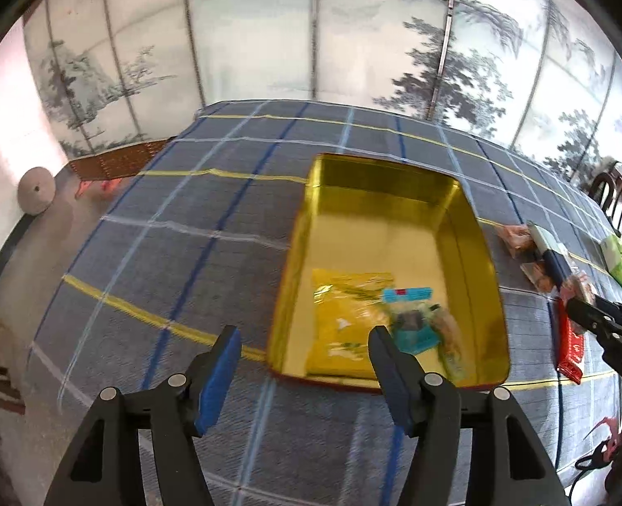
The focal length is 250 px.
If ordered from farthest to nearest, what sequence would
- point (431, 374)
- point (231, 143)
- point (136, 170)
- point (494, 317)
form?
1. point (136, 170)
2. point (231, 143)
3. point (494, 317)
4. point (431, 374)

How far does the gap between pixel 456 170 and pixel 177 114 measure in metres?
1.20

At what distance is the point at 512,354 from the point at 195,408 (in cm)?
26.3

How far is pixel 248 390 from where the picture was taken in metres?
0.16

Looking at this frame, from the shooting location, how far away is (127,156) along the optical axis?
3.861ft

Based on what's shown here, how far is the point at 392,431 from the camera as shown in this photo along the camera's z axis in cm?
14.3

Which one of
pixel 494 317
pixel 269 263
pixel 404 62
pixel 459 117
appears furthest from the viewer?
pixel 459 117

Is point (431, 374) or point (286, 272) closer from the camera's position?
point (431, 374)

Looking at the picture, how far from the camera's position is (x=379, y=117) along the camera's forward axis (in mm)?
474

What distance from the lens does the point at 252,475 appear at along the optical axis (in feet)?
0.39

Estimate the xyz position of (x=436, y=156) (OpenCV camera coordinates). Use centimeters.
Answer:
(22.0, -17.2, 38.0)

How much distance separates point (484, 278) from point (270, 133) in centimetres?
39.1

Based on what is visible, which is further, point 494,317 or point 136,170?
point 136,170

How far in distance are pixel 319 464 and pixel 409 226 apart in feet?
0.81

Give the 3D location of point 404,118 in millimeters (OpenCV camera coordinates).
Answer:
(214, -309, 487)

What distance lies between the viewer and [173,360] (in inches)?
6.69

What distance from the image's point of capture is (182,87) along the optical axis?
0.85 metres

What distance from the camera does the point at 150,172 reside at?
33.9 cm

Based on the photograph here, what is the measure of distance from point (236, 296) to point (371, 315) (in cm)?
11.4

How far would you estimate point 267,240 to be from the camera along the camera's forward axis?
0.25 metres

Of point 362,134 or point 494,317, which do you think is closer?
point 494,317

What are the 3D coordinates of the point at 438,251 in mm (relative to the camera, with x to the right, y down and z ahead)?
(137, -3, 246)

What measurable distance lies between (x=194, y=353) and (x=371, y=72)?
40.56 inches
